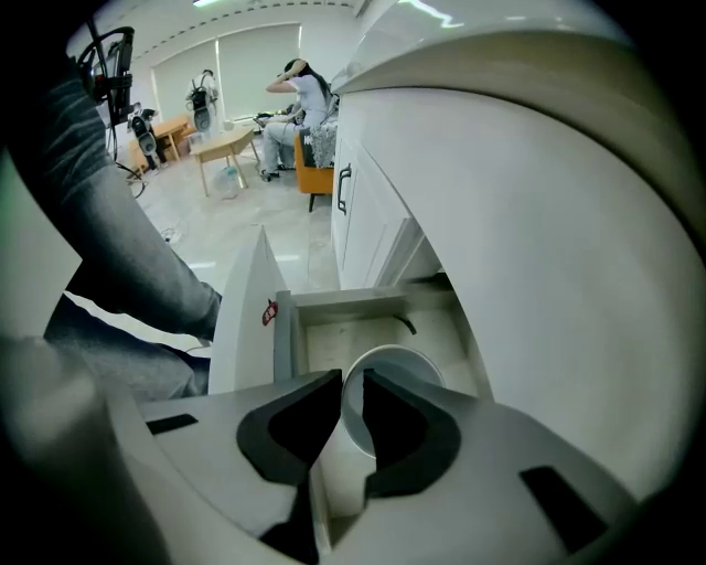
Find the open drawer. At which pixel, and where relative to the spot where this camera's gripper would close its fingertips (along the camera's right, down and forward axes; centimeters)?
(354, 326), offset (0.9, -0.5, 9.9)

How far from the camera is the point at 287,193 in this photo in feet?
3.98

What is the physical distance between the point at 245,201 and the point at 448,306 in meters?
1.55

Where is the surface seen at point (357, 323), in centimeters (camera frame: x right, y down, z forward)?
(0.7, 4.6, 20.8)

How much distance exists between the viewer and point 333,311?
6.86 inches

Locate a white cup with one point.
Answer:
[396,363]

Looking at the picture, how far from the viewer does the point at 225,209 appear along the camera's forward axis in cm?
107.5

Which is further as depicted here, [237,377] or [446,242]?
[446,242]

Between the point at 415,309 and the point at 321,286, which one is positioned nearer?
the point at 415,309

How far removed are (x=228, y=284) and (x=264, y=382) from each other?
6.3 cm

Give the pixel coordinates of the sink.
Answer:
(530,55)

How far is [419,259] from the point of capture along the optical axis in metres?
0.16

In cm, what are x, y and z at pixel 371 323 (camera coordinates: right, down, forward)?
(2.4, 4.6, 21.0)

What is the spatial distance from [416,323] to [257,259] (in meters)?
0.20

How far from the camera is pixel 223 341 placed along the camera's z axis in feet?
0.22

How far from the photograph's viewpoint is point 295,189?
1.25 meters

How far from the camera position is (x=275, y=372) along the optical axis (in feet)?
0.34

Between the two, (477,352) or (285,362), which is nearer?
(285,362)

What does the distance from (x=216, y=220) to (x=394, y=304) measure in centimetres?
147.6

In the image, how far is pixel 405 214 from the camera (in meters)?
0.13
